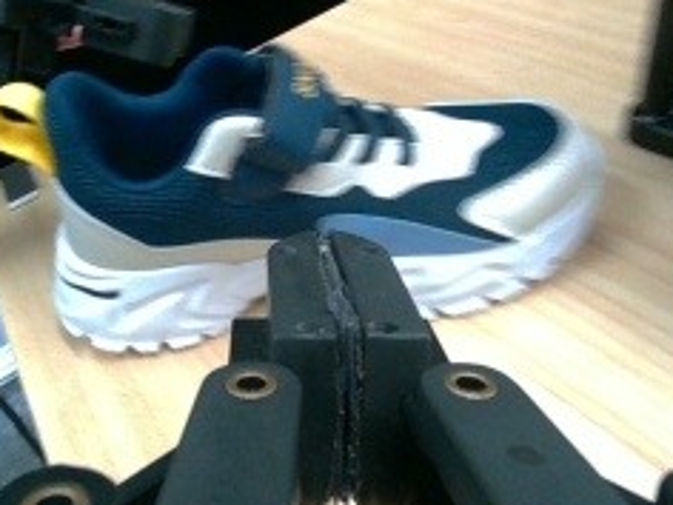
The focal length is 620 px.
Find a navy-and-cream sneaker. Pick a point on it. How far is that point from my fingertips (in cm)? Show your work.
Where the fingertips would meet: at (318, 283), depth ≈ 11.2 cm
Navy-and-cream sneaker: at (215, 166), depth ≈ 20.4 cm
Forward = object depth − fingertip depth = 20.4 − 11.2 = 9.2 cm
Right of the fingertips ≈ -2.7 cm
Down from the fingertips ≈ -3.3 cm
Straight-line distance = √(forward² + right² + down²) = √(9.2² + (-2.7)² + (-3.3)²) = 10.1 cm
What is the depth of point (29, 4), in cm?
24.0
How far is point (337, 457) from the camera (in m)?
0.080
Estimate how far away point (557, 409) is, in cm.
19.7
